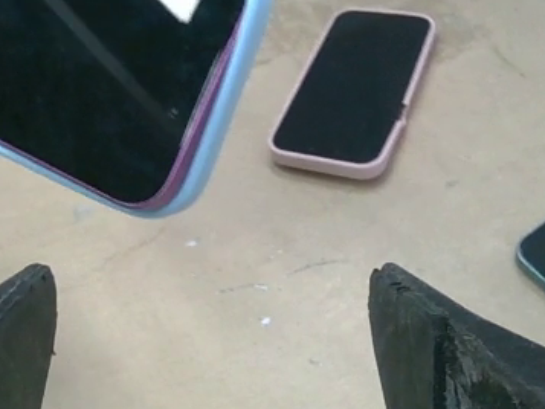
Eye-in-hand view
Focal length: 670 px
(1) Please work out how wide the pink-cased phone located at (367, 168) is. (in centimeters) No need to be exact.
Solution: 8 centimeters
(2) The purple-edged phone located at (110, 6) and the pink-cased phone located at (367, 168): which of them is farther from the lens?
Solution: the pink-cased phone
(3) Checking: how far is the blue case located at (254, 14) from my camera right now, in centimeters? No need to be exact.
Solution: 17 centimeters
